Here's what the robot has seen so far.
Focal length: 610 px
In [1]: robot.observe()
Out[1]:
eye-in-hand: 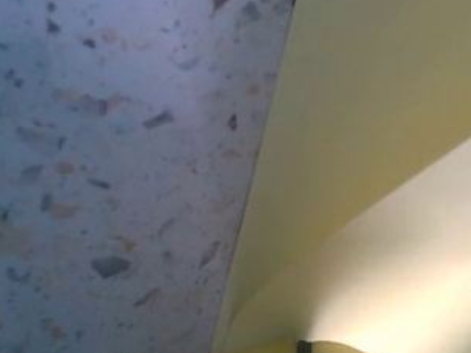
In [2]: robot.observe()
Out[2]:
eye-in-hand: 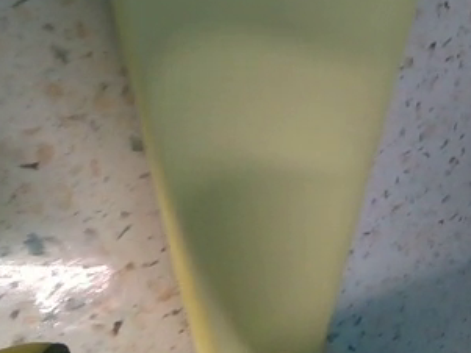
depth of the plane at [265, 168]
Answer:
13.5 cm
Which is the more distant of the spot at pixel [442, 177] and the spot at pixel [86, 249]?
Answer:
the spot at pixel [442, 177]
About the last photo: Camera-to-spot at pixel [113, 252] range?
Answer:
12.8 cm
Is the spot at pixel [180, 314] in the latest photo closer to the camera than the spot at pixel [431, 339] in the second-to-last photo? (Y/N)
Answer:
N
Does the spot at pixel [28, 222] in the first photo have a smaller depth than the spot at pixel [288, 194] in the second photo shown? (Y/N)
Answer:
Y
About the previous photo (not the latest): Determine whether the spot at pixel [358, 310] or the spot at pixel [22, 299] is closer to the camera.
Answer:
the spot at pixel [22, 299]
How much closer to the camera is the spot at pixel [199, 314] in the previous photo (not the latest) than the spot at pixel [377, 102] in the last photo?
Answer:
6.7 cm
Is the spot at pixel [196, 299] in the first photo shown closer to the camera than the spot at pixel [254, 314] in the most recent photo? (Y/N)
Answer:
Y
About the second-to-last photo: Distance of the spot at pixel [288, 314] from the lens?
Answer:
8.9 cm
